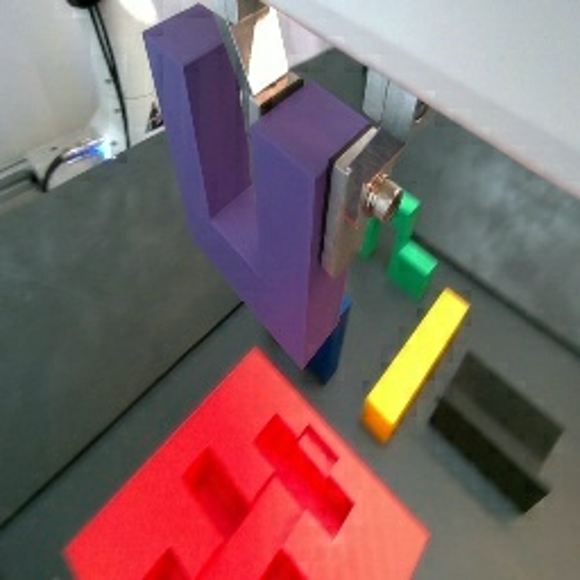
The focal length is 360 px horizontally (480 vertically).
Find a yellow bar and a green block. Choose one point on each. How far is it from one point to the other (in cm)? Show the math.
Yellow bar: at (386, 406), depth ≈ 41.0 cm
Green block: at (411, 268), depth ≈ 53.8 cm
Difference across the image ≈ 14.7 cm
Depth difference = 53.8 - 41.0 = 12.8 cm
Total distance = sqrt(difference across the image^2 + depth difference^2) = sqrt(14.7^2 + 12.8^2) = 19.5 cm
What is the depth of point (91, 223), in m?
0.411
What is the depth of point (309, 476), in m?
0.382
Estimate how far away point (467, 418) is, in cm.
39.6
